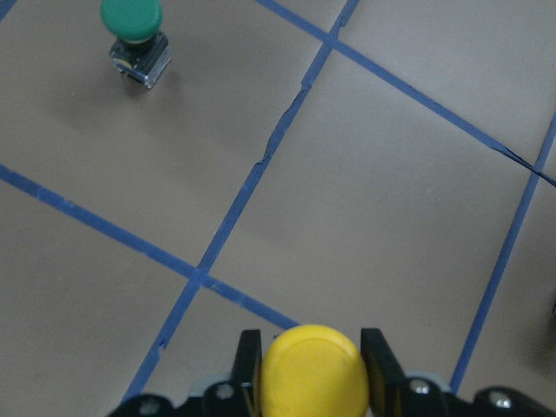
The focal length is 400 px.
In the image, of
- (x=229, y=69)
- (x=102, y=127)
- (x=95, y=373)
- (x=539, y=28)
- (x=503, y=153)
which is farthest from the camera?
(x=539, y=28)

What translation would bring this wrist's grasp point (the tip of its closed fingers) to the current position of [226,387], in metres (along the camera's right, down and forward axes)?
(-0.027, -0.008, -0.047)

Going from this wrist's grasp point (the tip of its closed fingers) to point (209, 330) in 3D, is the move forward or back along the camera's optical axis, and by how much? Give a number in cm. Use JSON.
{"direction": "forward", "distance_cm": 16.0}

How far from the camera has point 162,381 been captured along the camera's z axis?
0.309 m

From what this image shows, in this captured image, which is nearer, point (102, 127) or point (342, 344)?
point (342, 344)

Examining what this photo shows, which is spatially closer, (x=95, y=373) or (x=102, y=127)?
(x=95, y=373)

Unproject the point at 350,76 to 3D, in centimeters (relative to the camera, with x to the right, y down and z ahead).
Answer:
(6.5, -12.2, 37.2)

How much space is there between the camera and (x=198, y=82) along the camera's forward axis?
1.125ft

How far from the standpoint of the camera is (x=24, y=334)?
294mm

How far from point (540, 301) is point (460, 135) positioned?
0.576ft

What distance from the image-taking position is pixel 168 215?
0.325 m

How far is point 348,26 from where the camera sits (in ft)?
1.241

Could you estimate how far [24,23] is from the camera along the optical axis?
0.320m

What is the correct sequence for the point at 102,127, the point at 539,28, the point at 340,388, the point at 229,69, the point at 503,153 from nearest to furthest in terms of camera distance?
the point at 340,388
the point at 102,127
the point at 229,69
the point at 503,153
the point at 539,28

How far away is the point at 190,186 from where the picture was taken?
331 mm

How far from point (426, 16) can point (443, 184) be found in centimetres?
16.9

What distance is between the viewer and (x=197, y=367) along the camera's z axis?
0.315m

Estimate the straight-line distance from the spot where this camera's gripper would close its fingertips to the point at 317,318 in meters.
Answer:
0.183

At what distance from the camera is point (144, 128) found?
0.330m

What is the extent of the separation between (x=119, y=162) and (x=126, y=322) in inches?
4.95

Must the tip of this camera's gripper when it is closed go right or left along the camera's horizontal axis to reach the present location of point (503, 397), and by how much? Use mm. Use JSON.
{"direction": "right", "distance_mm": 45}

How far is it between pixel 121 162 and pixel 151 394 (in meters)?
0.247

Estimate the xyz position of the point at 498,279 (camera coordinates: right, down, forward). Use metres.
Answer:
(0.204, 0.066, 0.377)

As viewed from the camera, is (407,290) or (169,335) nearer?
(169,335)

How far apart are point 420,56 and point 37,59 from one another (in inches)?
13.28

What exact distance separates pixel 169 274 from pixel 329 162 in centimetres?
16.5

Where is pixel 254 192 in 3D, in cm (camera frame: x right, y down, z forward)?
(-2.2, -1.4, 34.1)
